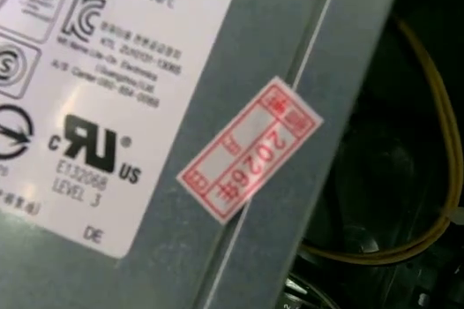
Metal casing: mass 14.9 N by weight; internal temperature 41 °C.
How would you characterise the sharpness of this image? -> The image is somewhat soft and blurred, although the larger printed text remains legible.
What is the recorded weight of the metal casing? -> The recorded weight of the metal casing is 14.9 N.
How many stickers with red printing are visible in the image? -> One sticker
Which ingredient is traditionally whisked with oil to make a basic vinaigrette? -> Vinegar
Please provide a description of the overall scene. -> A grey metal casing fills much of the view, bearing a large white label with printed certification marks and a smaller red-and-white sticker placed across a seam. To the right is a dark area in which a yellow cable curves downward.
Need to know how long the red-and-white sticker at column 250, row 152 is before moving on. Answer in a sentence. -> Along its longest axis, the red-and-white sticker at column 250, row 152 measures 15 millimetres.
